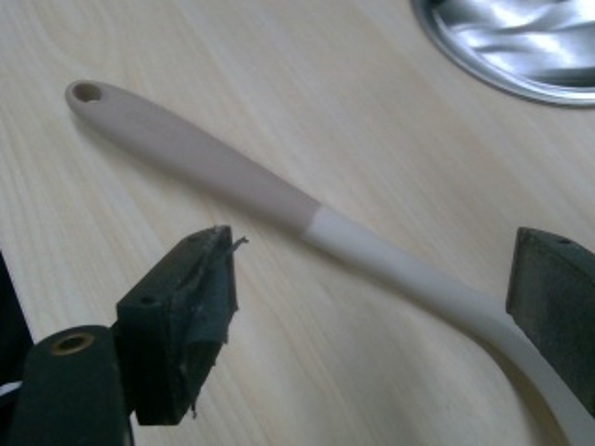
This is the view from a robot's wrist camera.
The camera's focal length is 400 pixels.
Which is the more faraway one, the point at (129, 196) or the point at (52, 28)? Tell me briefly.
Looks like the point at (52, 28).
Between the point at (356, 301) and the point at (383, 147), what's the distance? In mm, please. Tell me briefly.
About 70 millimeters apart.
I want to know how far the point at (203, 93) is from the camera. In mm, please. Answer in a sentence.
The camera is 191 millimeters from the point at (203, 93).
